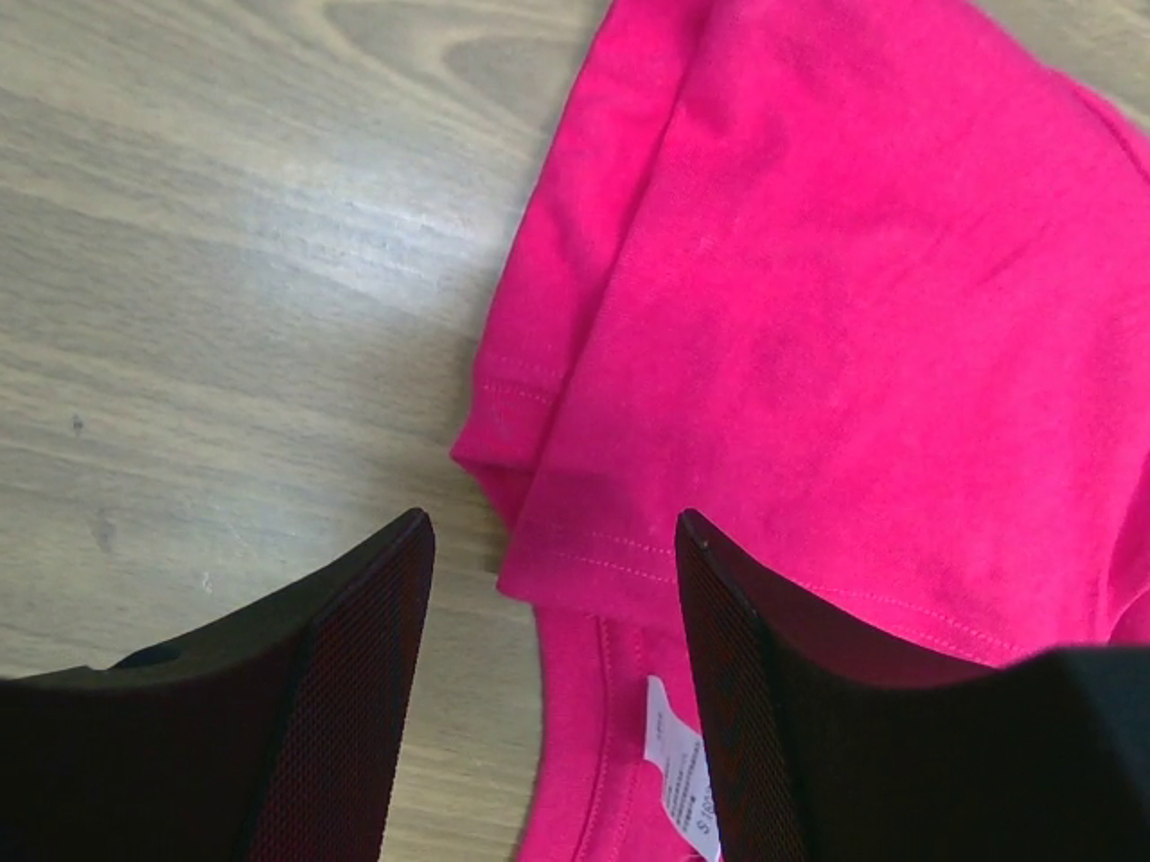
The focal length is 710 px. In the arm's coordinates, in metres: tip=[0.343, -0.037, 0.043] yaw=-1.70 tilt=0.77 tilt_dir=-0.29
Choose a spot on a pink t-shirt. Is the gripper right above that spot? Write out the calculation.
Pink t-shirt: pixel (820, 304)
Spot straight below the gripper: (541, 493)
Gap right in the image ≈ 0.071 m
Gap up in the image ≈ 0.045 m
Image right, in the arm's axes = (cos(yaw), sin(yaw)) = (cos(-1.70), sin(-1.70)) = (-0.129, -0.992)
Image up, in the arm's axes = (-sin(yaw), cos(yaw)) = (0.992, -0.129)
Move = gap right · image right + gap up · image up = 0.071 · (-0.129, -0.992) + 0.045 · (0.992, -0.129) = (0.035, -0.076) m
Target = tip + move = (0.343, -0.037) + (0.035, -0.076) = (0.378, -0.113) m
Length of the move = √(0.035² + (-0.076)²) = 0.084 m
Lined up (within 0.02 m)? 0.084 ≥ 0.02, so no
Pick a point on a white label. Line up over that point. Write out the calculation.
White label: pixel (672, 746)
Spot straight below the gripper: (541, 493)
Gap right in the image ≈ 0.032 m
Gap up in the image ≈ -0.065 m
Image right, in the arm's axes = (cos(yaw), sin(yaw)) = (cos(-1.70), sin(-1.70)) = (-0.129, -0.992)
Image up, in the arm's axes = (-sin(yaw), cos(yaw)) = (0.992, -0.129)
Move = gap right · image right + gap up · image up = 0.032 · (-0.129, -0.992) + (-0.065) · (0.992, -0.129) = (-0.069, -0.023) m
Target = tip + move = (0.343, -0.037) + (-0.069, -0.023) = (0.274, -0.060) m
Length of the move = √((-0.069)² + (-0.023)²) = 0.073 m
Lined up before the move (within 0.02 m)? 0.073 ≥ 0.02, so no
